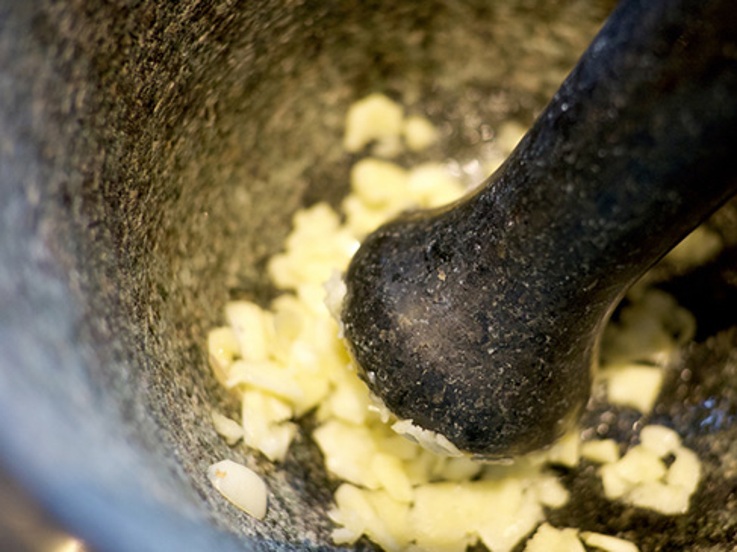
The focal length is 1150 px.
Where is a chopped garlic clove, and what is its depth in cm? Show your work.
Location: (239, 487)
Opposite edges: (211, 465), (267, 510)
Apparent span = √((267 - 211)² + (510 - 465)²) = 72 px
True span ≈ 1.1 cm
Depth = focal length × true span / apparent span = 1150 × 1.1 / 72 = 17.6 cm
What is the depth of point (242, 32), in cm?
19.1
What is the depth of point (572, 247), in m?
0.162
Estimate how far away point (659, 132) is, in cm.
14.4
